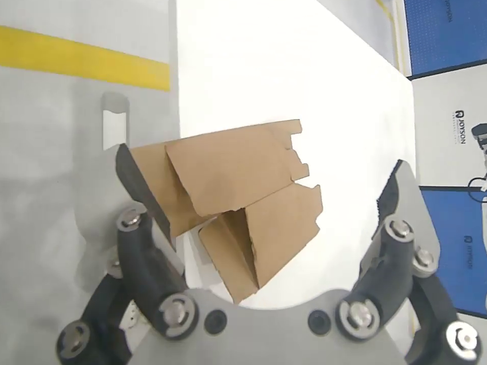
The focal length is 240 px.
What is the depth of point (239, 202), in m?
0.212
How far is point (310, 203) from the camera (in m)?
0.292
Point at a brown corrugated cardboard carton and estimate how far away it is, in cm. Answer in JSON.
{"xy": [239, 175], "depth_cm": 22.4}
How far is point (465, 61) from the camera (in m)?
2.730
